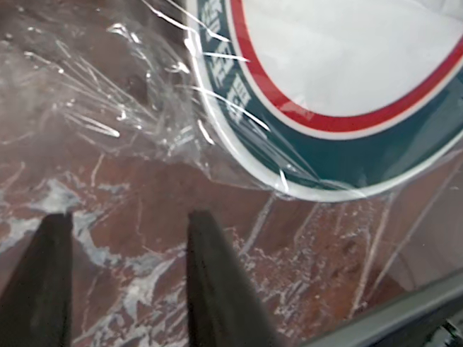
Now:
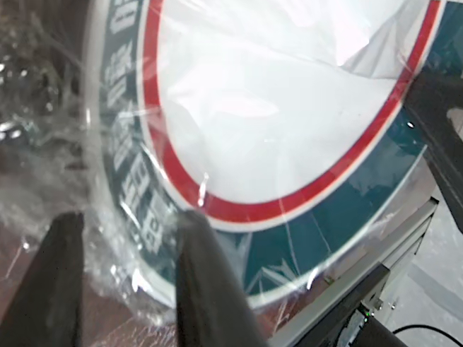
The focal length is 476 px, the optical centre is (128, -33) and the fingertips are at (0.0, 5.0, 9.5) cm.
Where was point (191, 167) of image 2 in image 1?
[272, 73]
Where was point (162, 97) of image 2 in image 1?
[245, 8]
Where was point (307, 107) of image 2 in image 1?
[378, 35]
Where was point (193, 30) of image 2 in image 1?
out of view
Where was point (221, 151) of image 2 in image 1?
[299, 62]
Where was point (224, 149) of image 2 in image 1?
[301, 60]
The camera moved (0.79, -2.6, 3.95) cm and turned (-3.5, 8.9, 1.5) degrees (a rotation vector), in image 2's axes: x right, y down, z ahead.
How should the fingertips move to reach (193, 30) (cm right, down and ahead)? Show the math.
In image 1: out of view, so can't triangulate
Estimated depth ≈ 12.4 cm
Right of the camera = (x − centre x) × depth / focal length = (193 − 128) × 12.4 / 476 = 1.7 cm
Down from the camera = (y − centre y) × depth / focal length = (30 − (-33)) × 12.4 / 476 = 1.6 cm
From the fingertips = (right, down, depth) − fingertips = (1.7, 1.6, 12.4) − (0.0, 5.0, 9.5) = (1.7, -3.4, 2.9) cm
Would the fingertips close on that exact spot? no
